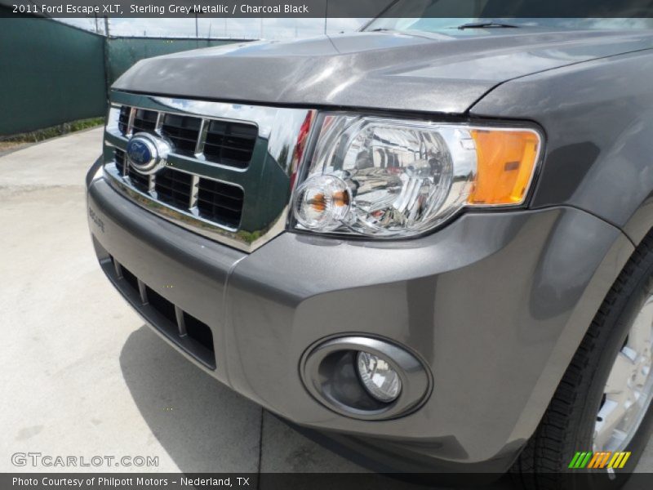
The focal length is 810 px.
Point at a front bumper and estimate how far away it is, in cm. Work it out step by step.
Pixel: (397, 294)
Edges: (108, 273), (581, 335)
Span in pixels = sqrt((581 - 108)^2 + (335 - 273)^2) = 477 px
Physical span ≈ 95.5 cm
Distance from the camera = focal length * physical span / span in pixels = 810 * 95.5 / 477 = 162.2 cm
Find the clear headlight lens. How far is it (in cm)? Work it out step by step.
Pixel: (408, 173)
Edges: (295, 190), (535, 158)
Span in pixels = sqrt((535 - 295)^2 + (190 - 158)^2) = 242 px
Physical span ≈ 49.1 cm
Distance from the camera = focal length * physical span / span in pixels = 810 * 49.1 / 242 = 164.3 cm
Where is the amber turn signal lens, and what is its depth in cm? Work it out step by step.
Pixel: (504, 166)
Edges: (489, 205), (517, 131)
Span in pixels = sqrt((517 - 489)^2 + (205 - 131)^2) = 79 px
Physical span ≈ 15.6 cm
Distance from the camera = focal length * physical span / span in pixels = 810 * 15.6 / 79 = 159.9 cm
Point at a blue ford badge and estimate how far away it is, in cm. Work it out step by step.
Pixel: (147, 153)
Edges: (126, 149), (166, 156)
Span in pixels = sqrt((166 - 126)^2 + (156 - 149)^2) = 41 px
Physical span ≈ 10.2 cm
Distance from the camera = focal length * physical span / span in pixels = 810 * 10.2 / 41 = 201.5 cm
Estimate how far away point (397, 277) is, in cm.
156.4
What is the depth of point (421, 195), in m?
1.621
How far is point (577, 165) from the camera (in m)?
1.586
